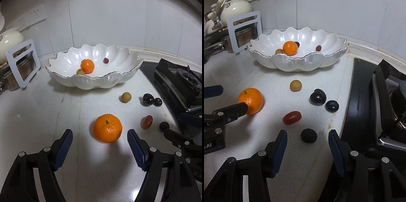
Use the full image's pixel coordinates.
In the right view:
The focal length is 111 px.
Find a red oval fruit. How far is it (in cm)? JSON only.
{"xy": [292, 117], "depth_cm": 16.2}
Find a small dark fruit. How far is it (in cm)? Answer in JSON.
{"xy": [309, 135], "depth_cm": 14.5}
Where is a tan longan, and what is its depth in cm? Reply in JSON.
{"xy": [296, 85], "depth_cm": 20.6}
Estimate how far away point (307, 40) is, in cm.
36.8
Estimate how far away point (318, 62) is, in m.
0.208
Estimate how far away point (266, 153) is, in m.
0.076
